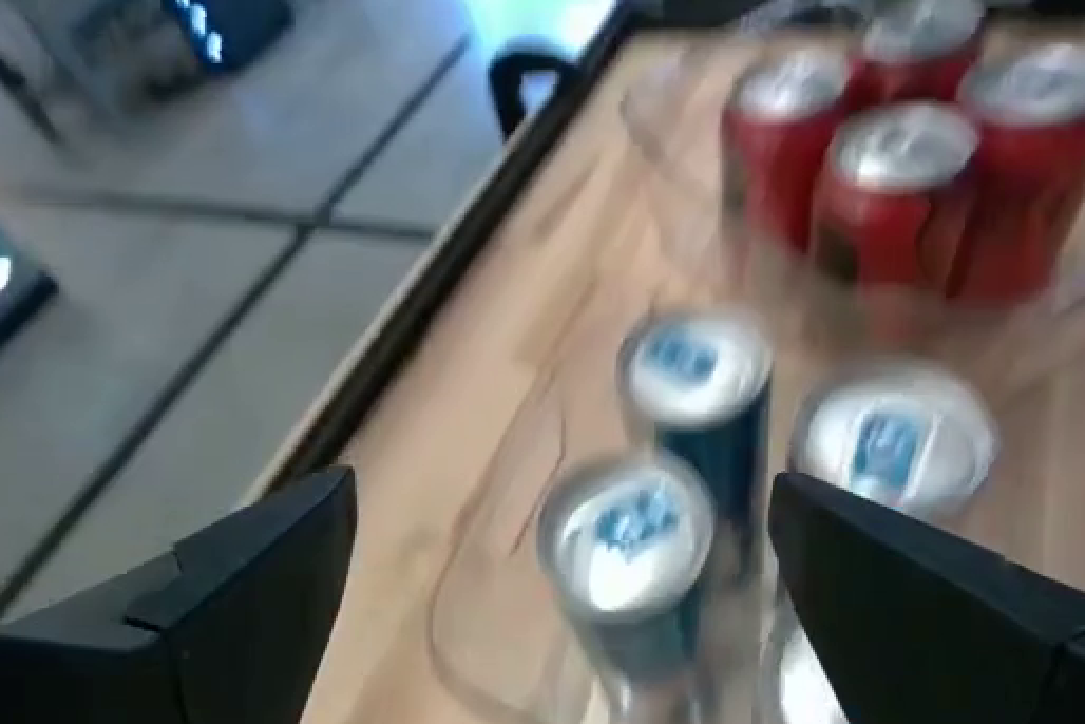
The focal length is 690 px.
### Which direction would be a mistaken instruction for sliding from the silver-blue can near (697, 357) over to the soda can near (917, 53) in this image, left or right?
Left

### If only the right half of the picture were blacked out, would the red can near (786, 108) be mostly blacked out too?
Yes

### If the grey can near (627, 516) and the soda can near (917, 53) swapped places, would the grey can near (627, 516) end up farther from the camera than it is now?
Yes

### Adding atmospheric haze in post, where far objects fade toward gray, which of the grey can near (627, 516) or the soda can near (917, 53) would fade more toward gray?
The soda can

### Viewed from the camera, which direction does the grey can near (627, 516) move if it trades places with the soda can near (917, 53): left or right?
Right

